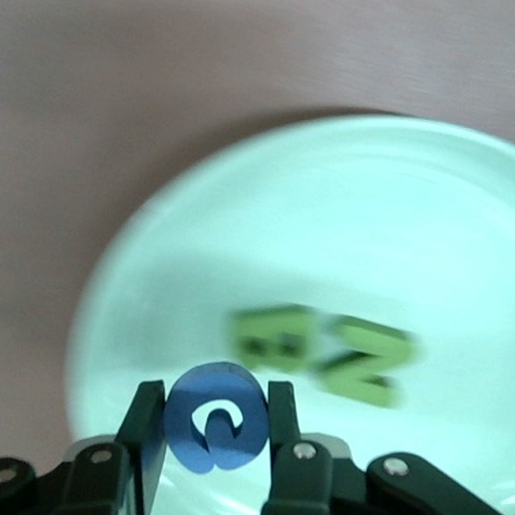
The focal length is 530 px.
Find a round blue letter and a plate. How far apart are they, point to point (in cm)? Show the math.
Round blue letter: at (214, 416), depth ≈ 15.0 cm
Plate: at (493, 229), depth ≈ 18.2 cm
Offset in the image plane ≈ 10.8 cm
Depth offset = 18.2 - 15.0 = 3.2 cm
Distance = √(offset in the image plane² + depth offset²) = √(10.8² + 3.2²) = 11.3 cm
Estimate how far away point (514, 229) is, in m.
0.180
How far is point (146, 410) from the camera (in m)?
0.139
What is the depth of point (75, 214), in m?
0.187
